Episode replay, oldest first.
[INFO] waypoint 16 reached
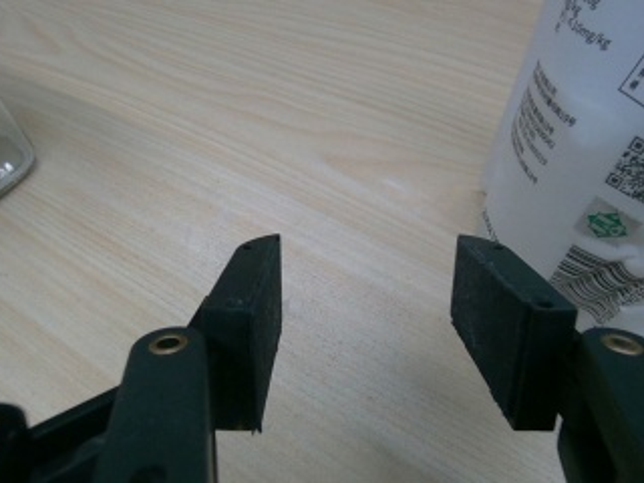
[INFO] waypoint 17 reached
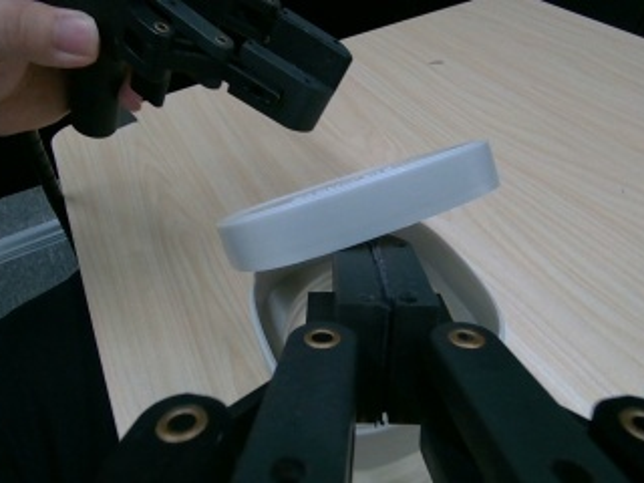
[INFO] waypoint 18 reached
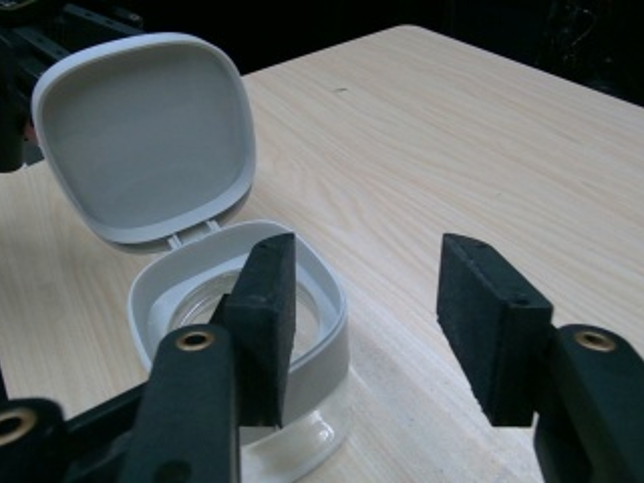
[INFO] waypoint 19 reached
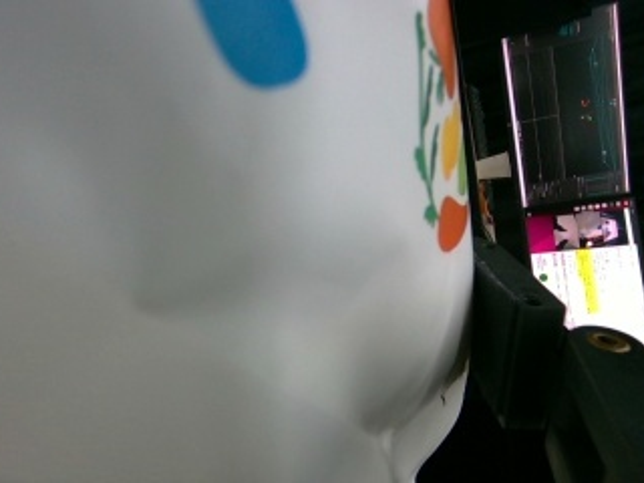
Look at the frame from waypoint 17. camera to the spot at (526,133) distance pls around 36.7 centimetres
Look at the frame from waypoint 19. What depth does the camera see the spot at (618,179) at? around 160.6 centimetres
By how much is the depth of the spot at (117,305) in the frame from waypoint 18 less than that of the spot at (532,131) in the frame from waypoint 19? 138.3 centimetres
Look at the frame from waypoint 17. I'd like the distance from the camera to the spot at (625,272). around 26.5 centimetres
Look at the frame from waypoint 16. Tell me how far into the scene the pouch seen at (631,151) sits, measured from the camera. around 10.1 centimetres
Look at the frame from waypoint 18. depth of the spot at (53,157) around 15.5 centimetres
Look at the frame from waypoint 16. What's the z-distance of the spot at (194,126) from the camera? around 23.6 centimetres
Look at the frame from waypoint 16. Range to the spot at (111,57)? around 28.1 centimetres
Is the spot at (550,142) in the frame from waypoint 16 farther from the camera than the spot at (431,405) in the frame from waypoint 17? yes
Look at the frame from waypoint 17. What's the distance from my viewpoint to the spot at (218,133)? around 40.0 centimetres
